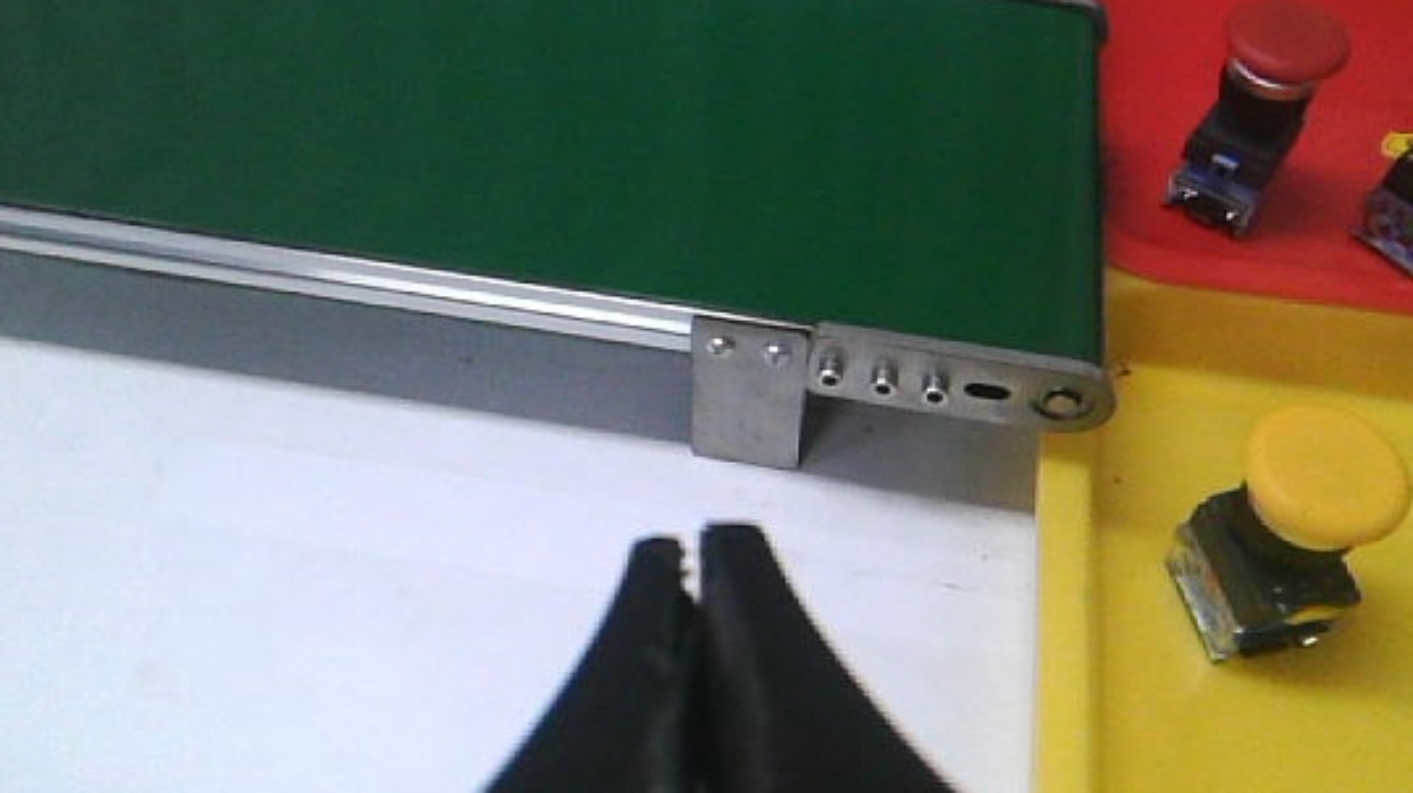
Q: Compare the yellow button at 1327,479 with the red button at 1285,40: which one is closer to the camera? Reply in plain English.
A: The yellow button is the nearer one.
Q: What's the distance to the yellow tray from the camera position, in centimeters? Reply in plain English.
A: It's about 33.7 centimetres away.
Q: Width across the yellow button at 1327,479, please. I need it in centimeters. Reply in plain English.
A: Roughly 3.7 centimetres.
